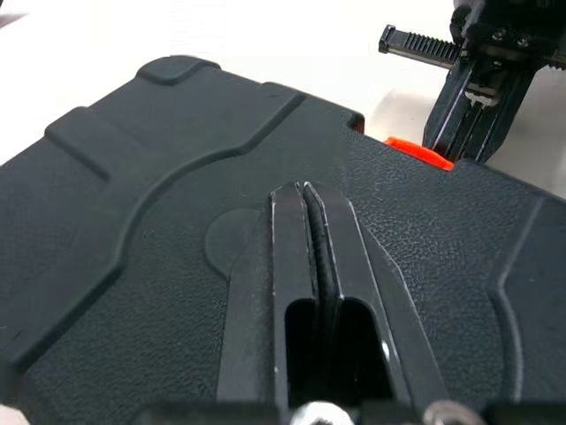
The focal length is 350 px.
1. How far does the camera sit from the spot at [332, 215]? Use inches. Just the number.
2.9
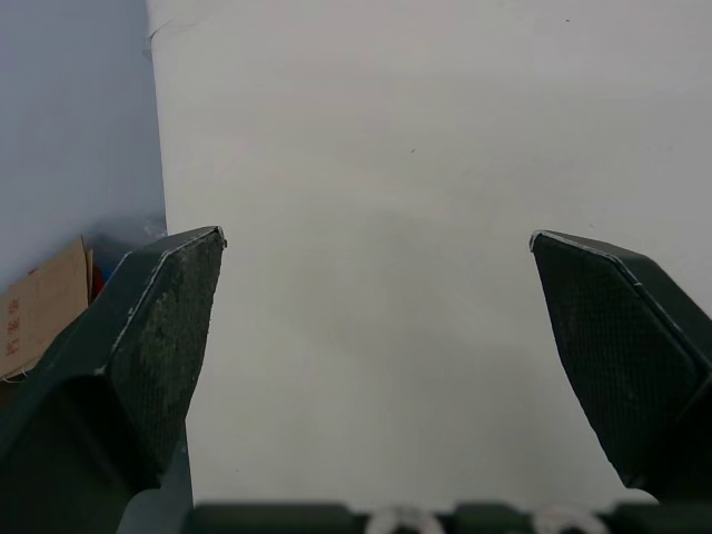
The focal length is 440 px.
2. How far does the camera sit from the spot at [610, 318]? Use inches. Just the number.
2.8
